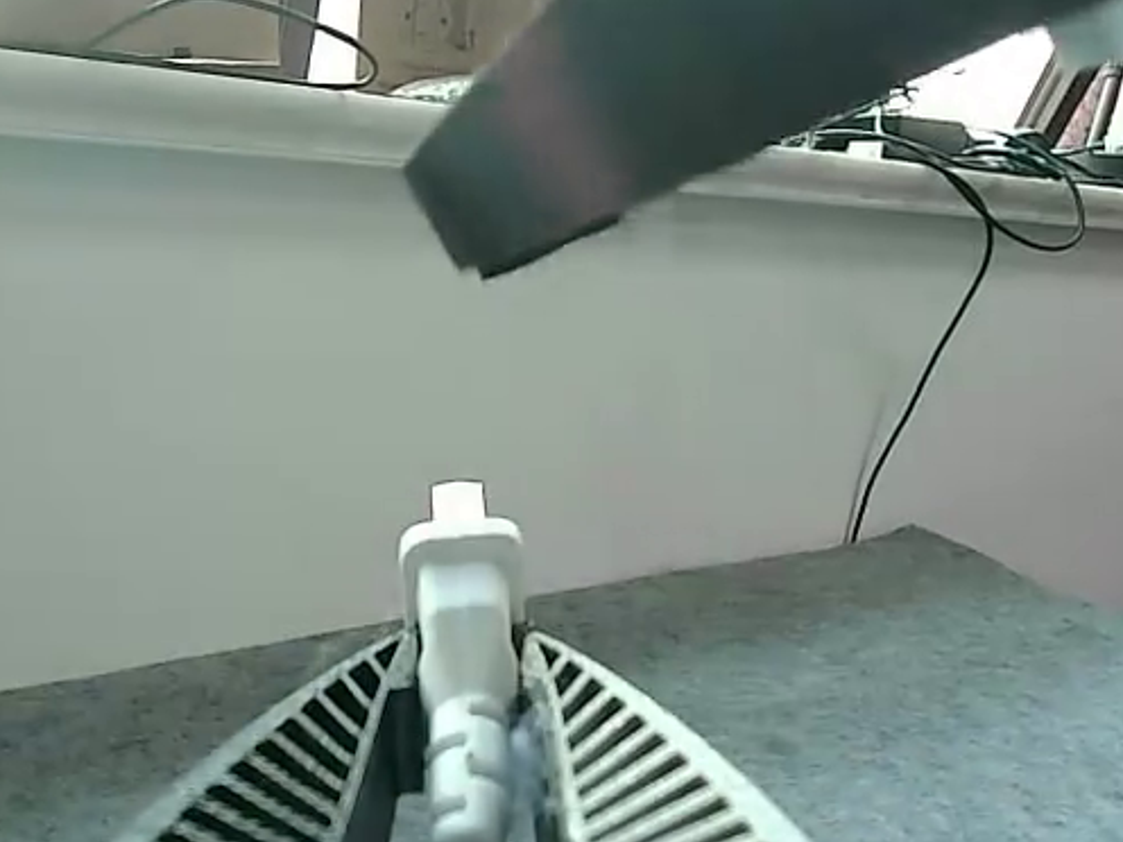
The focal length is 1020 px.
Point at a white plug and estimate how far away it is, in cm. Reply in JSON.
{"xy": [463, 553], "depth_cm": 14.1}
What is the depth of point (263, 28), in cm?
53.2
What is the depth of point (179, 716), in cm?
49.0
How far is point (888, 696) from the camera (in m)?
0.55
